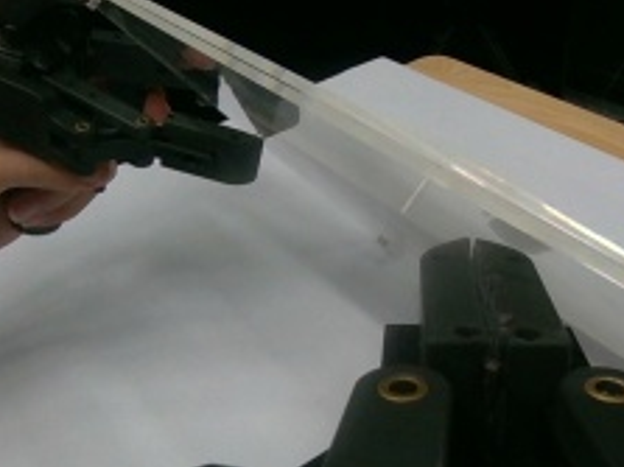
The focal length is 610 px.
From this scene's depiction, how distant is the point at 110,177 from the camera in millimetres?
290

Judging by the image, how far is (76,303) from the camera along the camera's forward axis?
40.7cm

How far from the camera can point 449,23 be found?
4.995 feet

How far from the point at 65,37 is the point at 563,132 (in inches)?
15.37

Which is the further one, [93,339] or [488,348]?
[93,339]

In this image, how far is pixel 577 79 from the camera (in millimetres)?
1519

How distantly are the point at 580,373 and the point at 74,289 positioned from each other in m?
0.394

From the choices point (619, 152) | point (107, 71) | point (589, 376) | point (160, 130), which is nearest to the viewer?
point (589, 376)

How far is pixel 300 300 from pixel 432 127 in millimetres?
220

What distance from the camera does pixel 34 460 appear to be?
12.56 inches

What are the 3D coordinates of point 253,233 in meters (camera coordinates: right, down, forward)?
(-0.038, 0.001, 0.433)

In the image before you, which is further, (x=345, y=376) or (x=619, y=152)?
(x=619, y=152)

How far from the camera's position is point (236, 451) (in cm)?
29.9

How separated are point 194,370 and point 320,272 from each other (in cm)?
9.7

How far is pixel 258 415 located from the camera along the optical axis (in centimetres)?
31.3

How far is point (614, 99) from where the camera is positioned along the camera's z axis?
1.508m

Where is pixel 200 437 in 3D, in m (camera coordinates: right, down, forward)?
(-0.054, 0.102, 0.309)

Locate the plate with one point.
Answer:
[600, 247]
